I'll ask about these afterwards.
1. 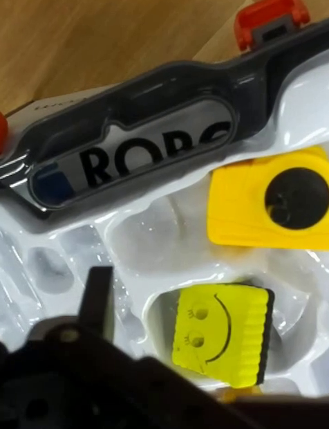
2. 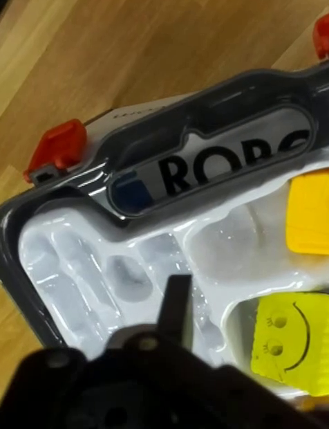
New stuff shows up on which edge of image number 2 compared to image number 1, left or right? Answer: left
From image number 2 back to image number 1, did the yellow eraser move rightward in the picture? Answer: no
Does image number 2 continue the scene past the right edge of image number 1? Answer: no
